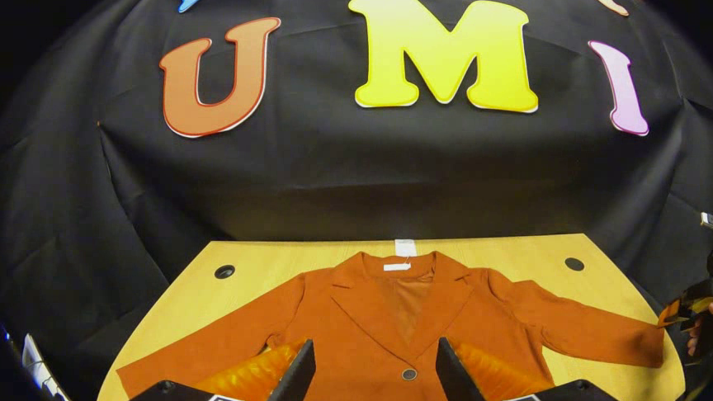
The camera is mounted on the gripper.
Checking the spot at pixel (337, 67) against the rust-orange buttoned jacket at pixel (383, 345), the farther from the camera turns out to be the spot at pixel (337, 67).
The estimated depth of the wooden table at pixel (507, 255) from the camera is 49 centimetres.
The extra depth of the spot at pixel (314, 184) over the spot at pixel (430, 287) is 8 centimetres.
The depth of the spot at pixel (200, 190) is 54 centimetres.
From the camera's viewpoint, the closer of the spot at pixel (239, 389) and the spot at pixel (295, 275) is the spot at pixel (239, 389).
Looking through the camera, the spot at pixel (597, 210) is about 47 centimetres away.
